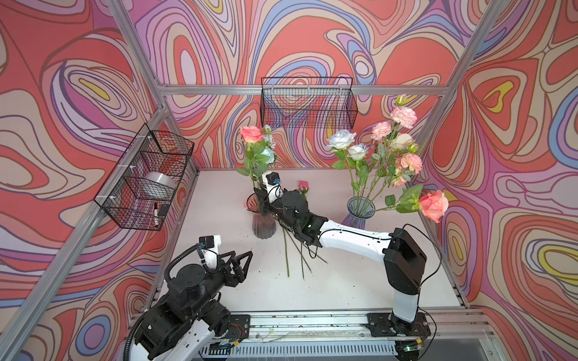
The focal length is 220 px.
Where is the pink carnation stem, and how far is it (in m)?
(386, 132), 0.699 m
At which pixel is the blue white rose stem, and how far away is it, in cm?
(356, 153), 74.4 cm
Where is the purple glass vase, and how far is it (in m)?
(360, 209), 0.846 m
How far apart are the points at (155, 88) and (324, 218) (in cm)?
84.5
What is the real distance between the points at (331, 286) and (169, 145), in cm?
91.3
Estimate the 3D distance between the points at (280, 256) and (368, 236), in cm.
48.5
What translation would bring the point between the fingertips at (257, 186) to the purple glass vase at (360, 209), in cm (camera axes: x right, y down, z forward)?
38.1, 8.5, 8.7
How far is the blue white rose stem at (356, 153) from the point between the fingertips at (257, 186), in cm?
35.5
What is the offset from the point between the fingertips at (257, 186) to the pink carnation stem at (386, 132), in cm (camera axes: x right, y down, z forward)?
41.7, -17.2, -6.0
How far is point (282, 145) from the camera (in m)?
1.17
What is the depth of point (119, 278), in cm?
72.1
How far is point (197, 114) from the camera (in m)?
1.01
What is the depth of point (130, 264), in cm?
77.2
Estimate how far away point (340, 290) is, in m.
0.83
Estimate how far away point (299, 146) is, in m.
1.18
